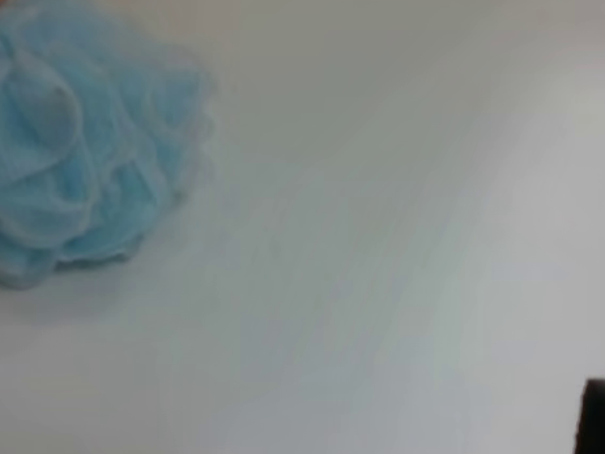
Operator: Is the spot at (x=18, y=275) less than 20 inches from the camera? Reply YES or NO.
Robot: YES
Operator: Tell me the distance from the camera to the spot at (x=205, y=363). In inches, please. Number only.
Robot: 12.7
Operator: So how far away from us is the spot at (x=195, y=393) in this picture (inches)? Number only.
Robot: 12.4
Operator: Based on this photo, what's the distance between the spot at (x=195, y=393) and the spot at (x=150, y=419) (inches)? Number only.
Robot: 0.8
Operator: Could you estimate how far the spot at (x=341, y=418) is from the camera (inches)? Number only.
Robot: 12.6
